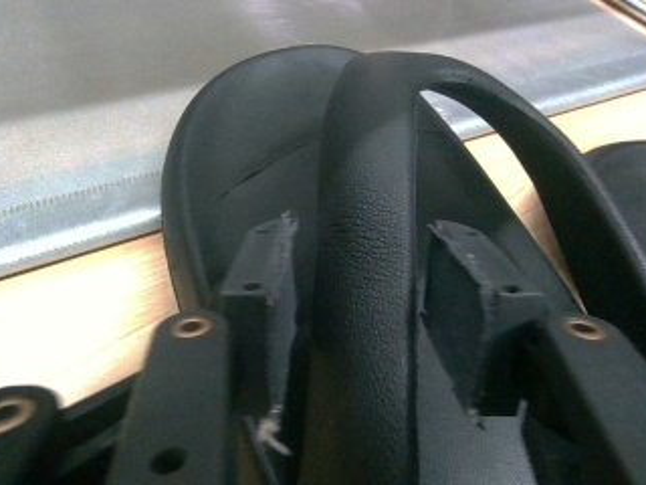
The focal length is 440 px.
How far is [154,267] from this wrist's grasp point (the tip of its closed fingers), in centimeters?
8.3

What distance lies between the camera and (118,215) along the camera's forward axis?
16.3 centimetres

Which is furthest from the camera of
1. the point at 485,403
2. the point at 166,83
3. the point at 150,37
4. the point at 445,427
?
the point at 150,37

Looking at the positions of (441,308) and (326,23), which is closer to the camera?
(441,308)

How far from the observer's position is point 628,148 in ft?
0.626

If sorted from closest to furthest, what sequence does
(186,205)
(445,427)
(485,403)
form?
(485,403) < (445,427) < (186,205)

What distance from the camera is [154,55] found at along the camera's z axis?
22.9 cm

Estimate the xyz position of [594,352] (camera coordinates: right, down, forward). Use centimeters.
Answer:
(3.9, 1.6, 6.3)

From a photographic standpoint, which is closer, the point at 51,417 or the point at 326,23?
the point at 51,417

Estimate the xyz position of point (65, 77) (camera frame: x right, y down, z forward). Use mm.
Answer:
(-125, -80, 211)

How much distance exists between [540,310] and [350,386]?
0.035 m

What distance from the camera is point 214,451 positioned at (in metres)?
0.048

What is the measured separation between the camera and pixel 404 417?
0.074 metres

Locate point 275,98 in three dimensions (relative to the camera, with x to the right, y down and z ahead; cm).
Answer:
(-2.1, -6.3, 19.1)

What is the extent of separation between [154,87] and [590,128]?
0.755ft

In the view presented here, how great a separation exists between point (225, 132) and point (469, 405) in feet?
0.463

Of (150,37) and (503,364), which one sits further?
(150,37)

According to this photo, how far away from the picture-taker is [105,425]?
2.52 inches

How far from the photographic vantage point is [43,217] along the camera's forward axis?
16.0cm

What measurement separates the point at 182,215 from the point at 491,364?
0.105 metres

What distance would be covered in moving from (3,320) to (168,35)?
174 mm

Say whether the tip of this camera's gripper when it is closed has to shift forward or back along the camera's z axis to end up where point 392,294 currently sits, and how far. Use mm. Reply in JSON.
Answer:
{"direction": "back", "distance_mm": 30}

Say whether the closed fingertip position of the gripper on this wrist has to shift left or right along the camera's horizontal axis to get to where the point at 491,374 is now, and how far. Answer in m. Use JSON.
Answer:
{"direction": "right", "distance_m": 0.020}

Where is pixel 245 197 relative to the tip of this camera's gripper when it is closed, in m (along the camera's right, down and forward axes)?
(-0.039, -0.025, 0.056)

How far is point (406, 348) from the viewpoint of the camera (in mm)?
78

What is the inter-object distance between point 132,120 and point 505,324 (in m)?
0.185

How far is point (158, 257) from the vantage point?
0.161m
